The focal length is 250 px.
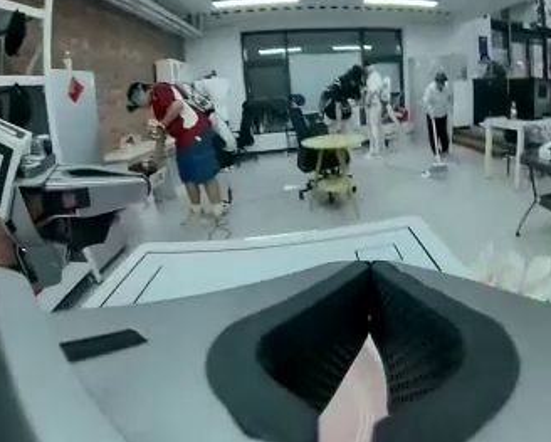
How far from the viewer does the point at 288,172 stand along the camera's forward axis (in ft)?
13.053

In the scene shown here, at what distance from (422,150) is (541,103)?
232.6 cm

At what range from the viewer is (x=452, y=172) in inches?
109.29

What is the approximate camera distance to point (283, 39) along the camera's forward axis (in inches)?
165.82

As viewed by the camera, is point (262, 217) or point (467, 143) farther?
point (467, 143)

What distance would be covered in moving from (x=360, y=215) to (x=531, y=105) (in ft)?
7.143

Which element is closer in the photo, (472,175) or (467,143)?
(472,175)

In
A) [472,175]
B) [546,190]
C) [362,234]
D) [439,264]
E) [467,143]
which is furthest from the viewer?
[467,143]

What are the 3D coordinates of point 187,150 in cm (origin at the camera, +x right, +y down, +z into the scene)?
(-80.7, -58.5, 231.4)

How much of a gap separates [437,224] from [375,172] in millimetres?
1571

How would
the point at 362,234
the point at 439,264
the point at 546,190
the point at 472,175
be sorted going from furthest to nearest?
the point at 472,175 → the point at 546,190 → the point at 362,234 → the point at 439,264

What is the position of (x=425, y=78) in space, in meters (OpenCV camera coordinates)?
(2.862, -2.745, 3.842)

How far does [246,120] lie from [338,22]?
2669 mm

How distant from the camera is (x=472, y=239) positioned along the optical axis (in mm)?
1635

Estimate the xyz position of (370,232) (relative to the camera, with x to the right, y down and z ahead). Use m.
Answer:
(0.233, 0.038, 0.627)

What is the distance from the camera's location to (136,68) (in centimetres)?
330.7

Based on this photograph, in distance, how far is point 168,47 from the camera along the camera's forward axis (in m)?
4.046

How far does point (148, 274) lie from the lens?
0.666 m

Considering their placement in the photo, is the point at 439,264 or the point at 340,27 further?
the point at 340,27

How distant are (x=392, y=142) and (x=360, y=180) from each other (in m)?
2.098

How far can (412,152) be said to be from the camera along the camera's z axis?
3.787m

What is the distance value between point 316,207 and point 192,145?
1.342 meters

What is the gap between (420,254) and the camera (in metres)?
0.509
